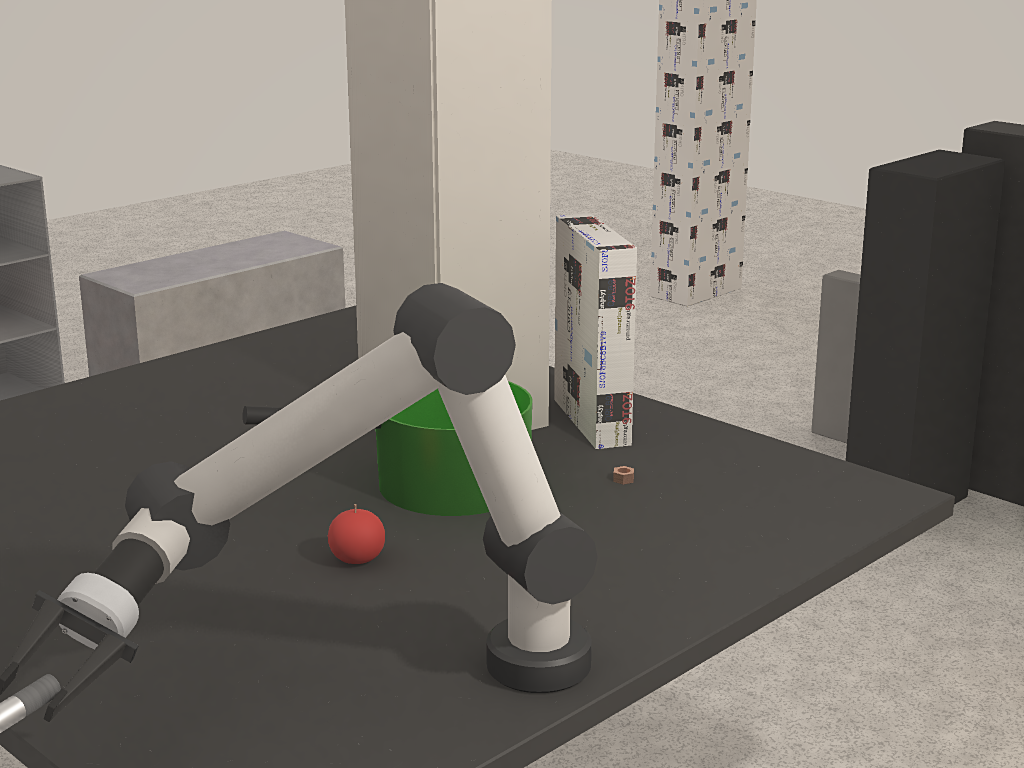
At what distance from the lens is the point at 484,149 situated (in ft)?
6.350

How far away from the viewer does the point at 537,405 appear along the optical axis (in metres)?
2.104

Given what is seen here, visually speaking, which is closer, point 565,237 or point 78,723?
point 78,723

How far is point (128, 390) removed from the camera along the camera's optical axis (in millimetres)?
2265

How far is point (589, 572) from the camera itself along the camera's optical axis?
4.738ft

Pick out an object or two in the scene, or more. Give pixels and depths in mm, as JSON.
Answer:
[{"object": "box", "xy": [595, 328], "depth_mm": 1994}]

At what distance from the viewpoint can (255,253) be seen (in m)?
3.357

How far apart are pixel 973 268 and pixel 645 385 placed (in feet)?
4.158

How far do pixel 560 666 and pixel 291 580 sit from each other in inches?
14.91

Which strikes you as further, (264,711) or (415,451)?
(415,451)

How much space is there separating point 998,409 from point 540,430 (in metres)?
1.937

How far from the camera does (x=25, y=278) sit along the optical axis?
11.188ft

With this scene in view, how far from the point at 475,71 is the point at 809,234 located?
451.9cm

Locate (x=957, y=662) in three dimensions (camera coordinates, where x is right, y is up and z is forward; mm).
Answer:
(887, -555, 2992)

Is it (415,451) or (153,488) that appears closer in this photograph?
(153,488)

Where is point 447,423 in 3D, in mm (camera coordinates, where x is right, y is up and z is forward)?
(-86, -53, 2007)

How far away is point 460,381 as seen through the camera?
4.299 feet

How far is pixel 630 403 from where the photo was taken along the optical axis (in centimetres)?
203.3
